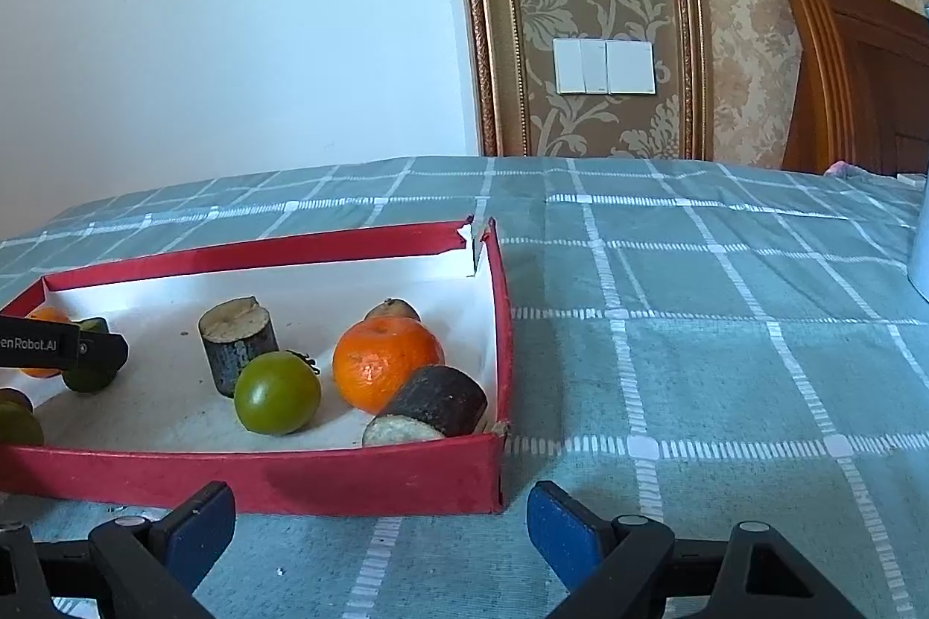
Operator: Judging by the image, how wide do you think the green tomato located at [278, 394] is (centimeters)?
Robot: 3.6 centimeters
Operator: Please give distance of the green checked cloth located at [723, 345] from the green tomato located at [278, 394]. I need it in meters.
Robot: 0.213 meters
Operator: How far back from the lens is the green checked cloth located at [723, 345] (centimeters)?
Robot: 24.0 centimeters
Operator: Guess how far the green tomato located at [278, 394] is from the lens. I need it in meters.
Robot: 0.212 meters
